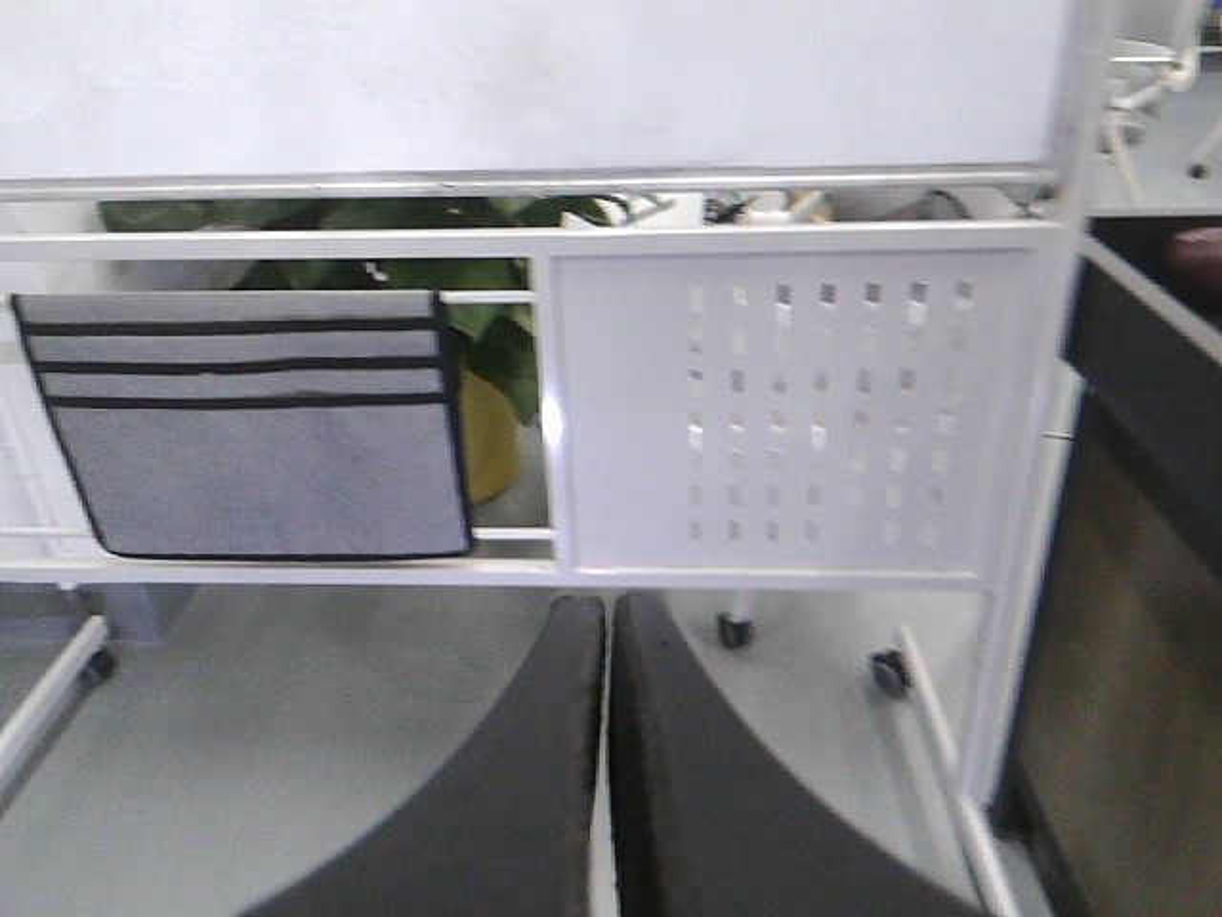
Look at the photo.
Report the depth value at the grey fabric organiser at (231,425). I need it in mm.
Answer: ~935mm
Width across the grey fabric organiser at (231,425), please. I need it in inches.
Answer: ~10.5in
